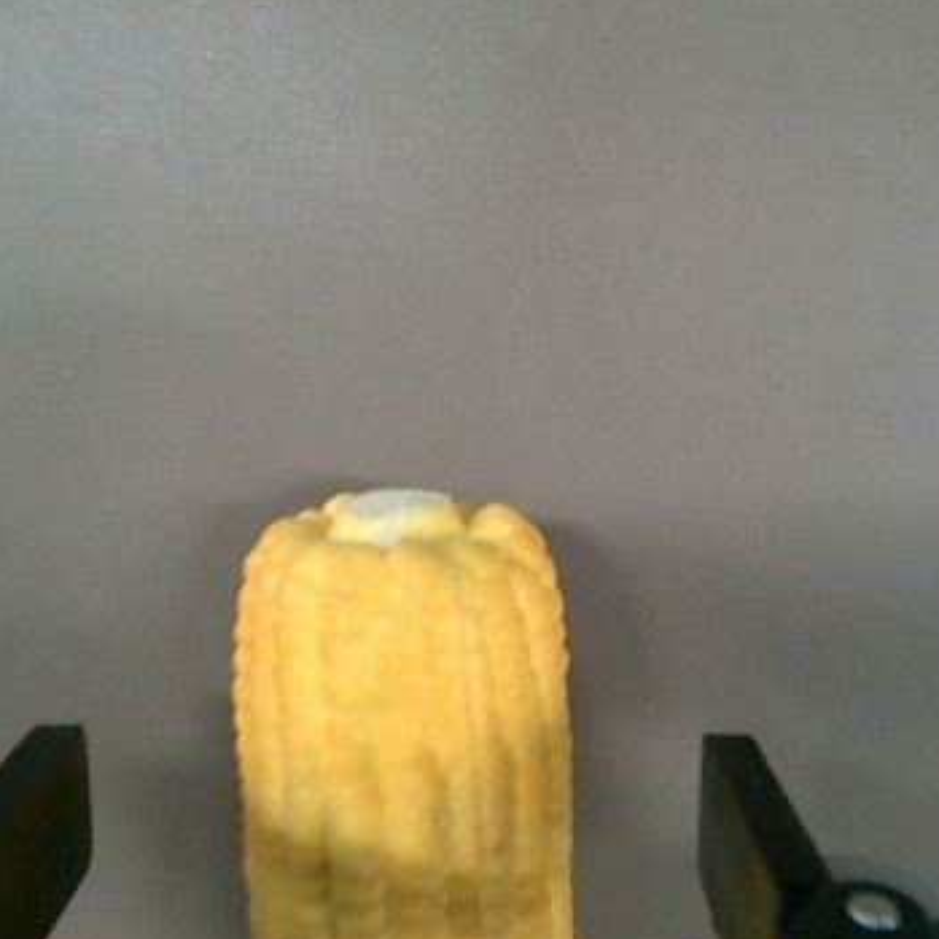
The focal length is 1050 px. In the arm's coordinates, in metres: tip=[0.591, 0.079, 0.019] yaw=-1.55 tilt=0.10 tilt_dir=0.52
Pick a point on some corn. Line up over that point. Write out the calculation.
Corn: pixel (402, 765)
Where the gripper would land: (403, 757)
Offset right in the image ≈ 0.002 m
Offset up in the image ≈ 0.006 m
Image right, in the arm's axes = (cos(yaw), sin(yaw)) = (cos(-1.55), sin(-1.55)) = (0.021, -1.000)
Image up, in the arm's axes = (-sin(yaw), cos(yaw)) = (1.000, 0.021)
Move = offset right · image right + offset up · image up = 0.002 · (0.021, -1.000) + 0.006 · (1.000, 0.021) = (0.006, -0.002) m
Target = tip + move = (0.591, 0.079) + (0.006, -0.002) = (0.597, 0.077) m
Distance to move = √(0.006² + (-0.002)²) = 0.006 m
Already lined up (within 0.02 m)? 0.006 < 0.02, so yes
